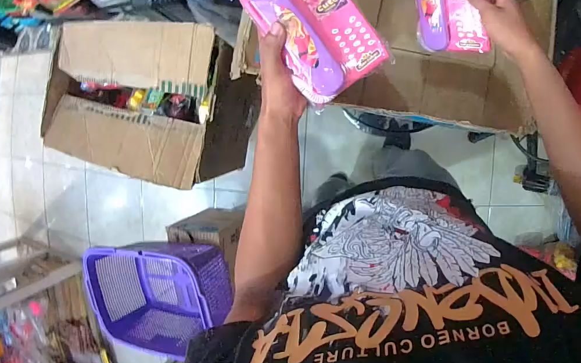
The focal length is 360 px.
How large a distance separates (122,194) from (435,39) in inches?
66.39

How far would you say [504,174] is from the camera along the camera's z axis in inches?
51.46

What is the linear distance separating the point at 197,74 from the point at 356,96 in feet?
1.065

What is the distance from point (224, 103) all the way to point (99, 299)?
0.697 metres

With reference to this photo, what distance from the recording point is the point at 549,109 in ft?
1.116

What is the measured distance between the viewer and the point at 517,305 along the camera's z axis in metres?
0.205

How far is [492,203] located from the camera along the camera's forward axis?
1342mm

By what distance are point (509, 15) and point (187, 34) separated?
55.8 centimetres

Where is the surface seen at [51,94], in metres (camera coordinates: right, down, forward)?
(-0.616, -0.187, 0.740)

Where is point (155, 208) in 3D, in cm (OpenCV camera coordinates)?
(-67.1, 14.5, 168.5)

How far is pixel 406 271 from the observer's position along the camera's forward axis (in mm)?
286

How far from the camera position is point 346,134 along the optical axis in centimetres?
158.5

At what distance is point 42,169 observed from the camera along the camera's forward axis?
1.785m

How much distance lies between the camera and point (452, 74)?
26.03 inches

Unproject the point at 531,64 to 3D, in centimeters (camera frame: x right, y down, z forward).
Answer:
(28.9, -13.6, 34.4)

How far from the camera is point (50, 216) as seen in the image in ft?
5.992

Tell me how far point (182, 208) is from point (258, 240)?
133.7cm
